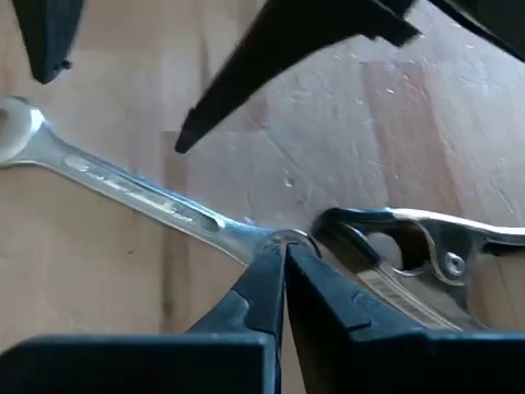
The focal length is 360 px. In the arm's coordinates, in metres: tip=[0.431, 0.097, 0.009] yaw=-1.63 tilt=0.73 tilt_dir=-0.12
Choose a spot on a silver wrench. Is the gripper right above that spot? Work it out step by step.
Silver wrench: at (114, 180)
Going straight down, the gripper lands at: (278, 269)
Offset right in the picture ≈ -0.061 m
Offset up in the picture ≈ 0.032 m
Picture right, in the arm's axes = (cos(yaw), sin(yaw)) = (cos(-1.63), sin(-1.63)) = (-0.059, -0.998)
Picture up, in the arm's axes = (-sin(yaw), cos(yaw)) = (0.998, -0.059)
Move = offset right × picture right + offset up × picture up = -0.061 × (-0.059, -0.998) + 0.032 × (0.998, -0.059) = (0.036, 0.059) m
New position = tip + move = (0.431, 0.097) + (0.036, 0.059) = (0.467, 0.156) m
Length of the move = √(0.036² + 0.059²) = 0.069 m
Lined up (within 0.02 m)? 0.069 ≥ 0.02, so no
